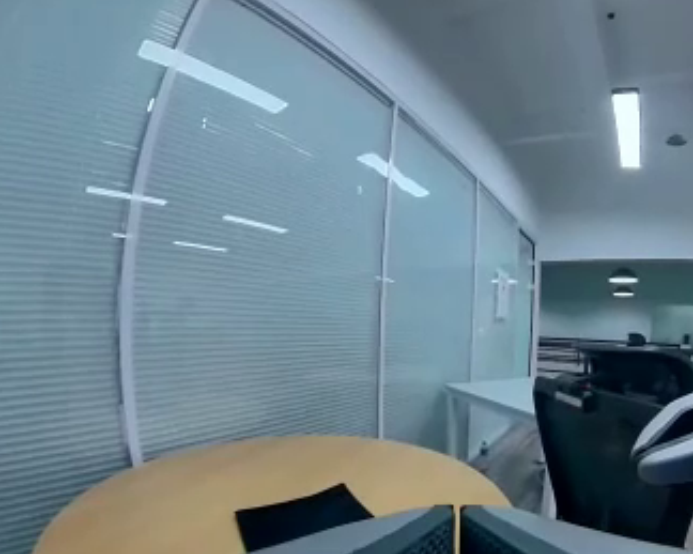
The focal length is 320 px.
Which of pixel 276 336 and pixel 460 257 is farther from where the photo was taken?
pixel 460 257

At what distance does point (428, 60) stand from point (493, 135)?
3.654 feet

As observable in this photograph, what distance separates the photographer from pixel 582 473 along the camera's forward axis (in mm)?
489

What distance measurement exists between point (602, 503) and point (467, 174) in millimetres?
2418

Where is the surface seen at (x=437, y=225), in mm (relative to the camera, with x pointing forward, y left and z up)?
(2063, -570, 346)

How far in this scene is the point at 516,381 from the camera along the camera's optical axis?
2022 millimetres

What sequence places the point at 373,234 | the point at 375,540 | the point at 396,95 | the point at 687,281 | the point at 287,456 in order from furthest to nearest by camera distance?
the point at 687,281
the point at 396,95
the point at 373,234
the point at 287,456
the point at 375,540

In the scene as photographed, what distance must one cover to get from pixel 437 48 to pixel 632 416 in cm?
270.1

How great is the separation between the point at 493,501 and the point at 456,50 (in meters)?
2.988

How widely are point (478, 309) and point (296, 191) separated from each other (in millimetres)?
1770

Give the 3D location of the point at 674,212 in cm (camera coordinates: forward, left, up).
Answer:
(270.0, -384.6, 105.2)

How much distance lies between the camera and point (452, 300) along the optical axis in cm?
215.2

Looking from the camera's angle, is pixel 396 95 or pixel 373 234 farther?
pixel 396 95

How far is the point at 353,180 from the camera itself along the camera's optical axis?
155.9cm

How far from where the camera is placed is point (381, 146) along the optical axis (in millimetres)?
1711

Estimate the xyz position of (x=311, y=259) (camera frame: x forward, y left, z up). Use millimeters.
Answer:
(1364, 142, 70)

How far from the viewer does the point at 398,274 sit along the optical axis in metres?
1.747

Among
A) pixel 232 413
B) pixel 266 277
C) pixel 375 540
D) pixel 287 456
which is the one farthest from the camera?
pixel 266 277

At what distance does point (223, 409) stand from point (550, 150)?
13.034 ft

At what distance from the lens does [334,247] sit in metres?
1.456

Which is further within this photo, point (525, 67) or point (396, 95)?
point (525, 67)

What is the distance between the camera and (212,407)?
1.023m

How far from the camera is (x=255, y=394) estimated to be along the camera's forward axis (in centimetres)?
113.2
